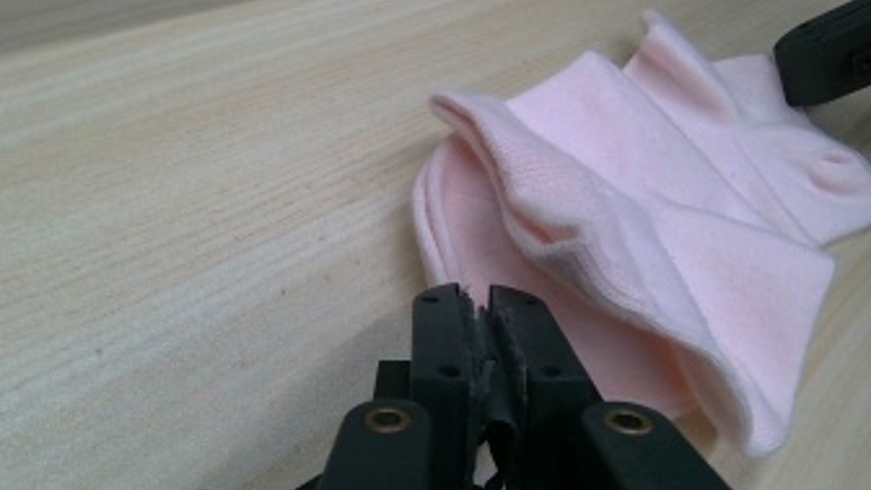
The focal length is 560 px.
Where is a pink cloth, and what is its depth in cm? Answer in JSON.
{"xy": [613, 195], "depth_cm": 11.6}
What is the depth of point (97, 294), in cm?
10.3
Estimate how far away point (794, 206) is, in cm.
17.5
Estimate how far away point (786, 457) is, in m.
0.13
